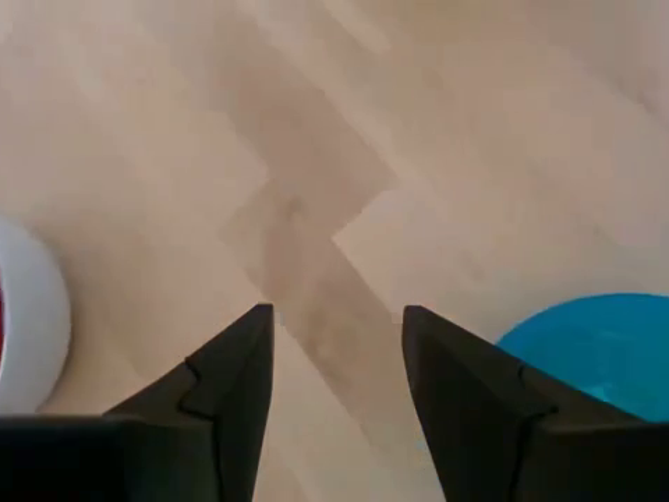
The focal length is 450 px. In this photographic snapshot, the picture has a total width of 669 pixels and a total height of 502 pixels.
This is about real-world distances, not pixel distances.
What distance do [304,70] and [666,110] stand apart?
167 millimetres

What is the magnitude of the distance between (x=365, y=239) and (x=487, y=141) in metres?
0.073

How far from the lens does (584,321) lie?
0.610ft

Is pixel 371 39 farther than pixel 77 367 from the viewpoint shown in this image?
No

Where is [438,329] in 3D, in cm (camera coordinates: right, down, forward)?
(2.0, 1.6, 9.2)

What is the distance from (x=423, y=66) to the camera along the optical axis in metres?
0.229

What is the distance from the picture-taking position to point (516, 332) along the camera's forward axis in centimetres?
19.4

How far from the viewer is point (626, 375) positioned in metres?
0.183

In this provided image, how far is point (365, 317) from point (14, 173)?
269 mm

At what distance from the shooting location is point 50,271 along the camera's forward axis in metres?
0.238

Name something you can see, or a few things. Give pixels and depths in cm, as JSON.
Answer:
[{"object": "white bowl", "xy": [31, 328], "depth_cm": 22.0}, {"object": "teal bowl", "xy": [630, 354], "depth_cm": 18.1}]

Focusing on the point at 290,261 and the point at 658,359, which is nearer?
the point at 658,359

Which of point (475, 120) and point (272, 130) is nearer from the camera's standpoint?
point (475, 120)

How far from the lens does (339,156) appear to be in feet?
0.776

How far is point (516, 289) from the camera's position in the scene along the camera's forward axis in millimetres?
208

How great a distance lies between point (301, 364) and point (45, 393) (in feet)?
0.505

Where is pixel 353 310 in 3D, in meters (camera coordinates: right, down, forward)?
(0.009, 0.029, 0.227)

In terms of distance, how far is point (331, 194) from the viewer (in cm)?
23.6
